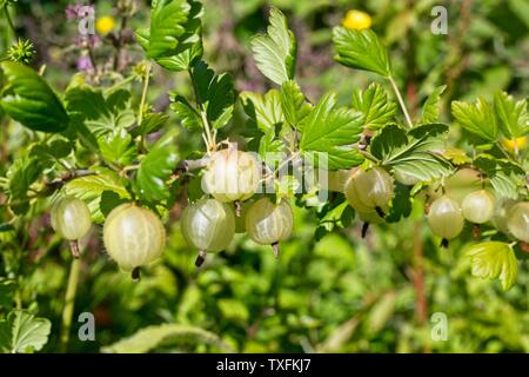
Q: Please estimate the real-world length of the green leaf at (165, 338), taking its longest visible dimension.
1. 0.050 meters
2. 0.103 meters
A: 1.
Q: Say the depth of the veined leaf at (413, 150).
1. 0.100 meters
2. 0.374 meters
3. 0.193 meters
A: 2.
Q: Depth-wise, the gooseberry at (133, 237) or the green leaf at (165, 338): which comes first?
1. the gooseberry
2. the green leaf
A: 1.
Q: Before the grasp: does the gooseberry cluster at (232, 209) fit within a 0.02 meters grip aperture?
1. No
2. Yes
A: 1.
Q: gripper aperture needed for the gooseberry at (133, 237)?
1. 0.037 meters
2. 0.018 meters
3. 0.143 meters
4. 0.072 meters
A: 2.
